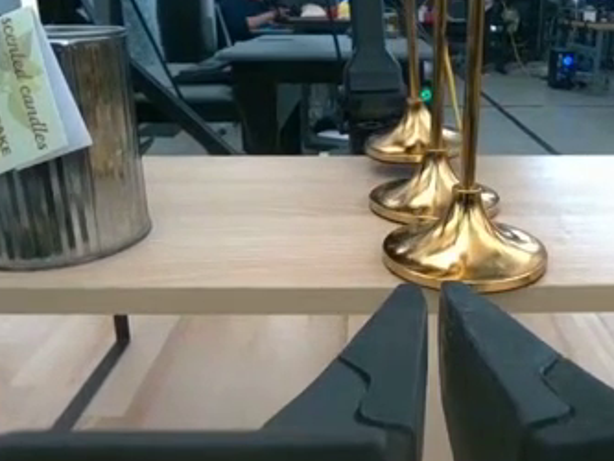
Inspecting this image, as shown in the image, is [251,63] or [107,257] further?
[251,63]

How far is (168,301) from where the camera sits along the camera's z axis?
236mm

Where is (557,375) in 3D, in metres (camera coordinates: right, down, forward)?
(0.029, 0.017, 0.068)

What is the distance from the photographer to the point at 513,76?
6145mm

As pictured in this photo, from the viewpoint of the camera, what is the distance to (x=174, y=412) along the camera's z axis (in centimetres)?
39.9

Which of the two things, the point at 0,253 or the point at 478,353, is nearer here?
the point at 478,353

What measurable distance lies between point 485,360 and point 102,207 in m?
0.214

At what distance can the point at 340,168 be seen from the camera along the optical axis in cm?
38.2

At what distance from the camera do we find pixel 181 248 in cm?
26.9

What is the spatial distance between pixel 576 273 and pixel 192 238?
0.166 meters

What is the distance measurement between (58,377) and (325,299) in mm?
289

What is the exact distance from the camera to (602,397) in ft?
0.208

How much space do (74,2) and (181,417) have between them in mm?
558

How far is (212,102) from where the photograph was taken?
3.964 feet

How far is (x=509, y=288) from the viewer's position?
0.218m

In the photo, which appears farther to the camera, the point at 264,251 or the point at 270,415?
the point at 270,415

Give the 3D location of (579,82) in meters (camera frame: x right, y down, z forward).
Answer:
(2.635, -1.431, 5.458)
